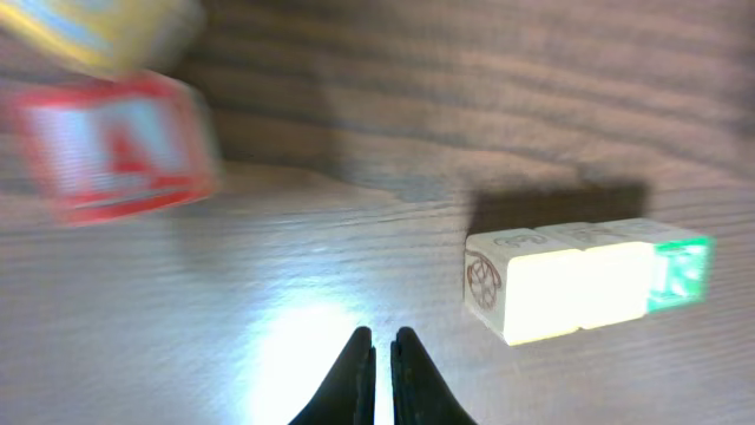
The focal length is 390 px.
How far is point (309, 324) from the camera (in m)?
0.14
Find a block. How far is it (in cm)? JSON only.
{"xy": [523, 267], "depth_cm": 12.7}
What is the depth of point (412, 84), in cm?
13.4
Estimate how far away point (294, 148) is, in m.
0.13
